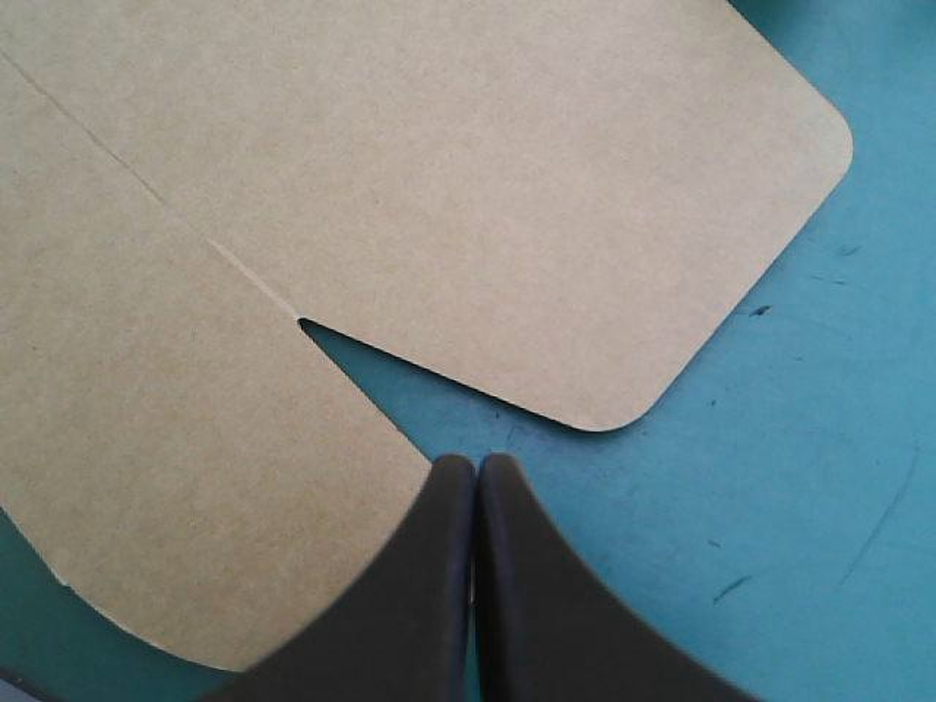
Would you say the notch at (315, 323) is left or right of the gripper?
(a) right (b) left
b
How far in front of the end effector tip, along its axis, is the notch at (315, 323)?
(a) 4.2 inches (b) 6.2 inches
a
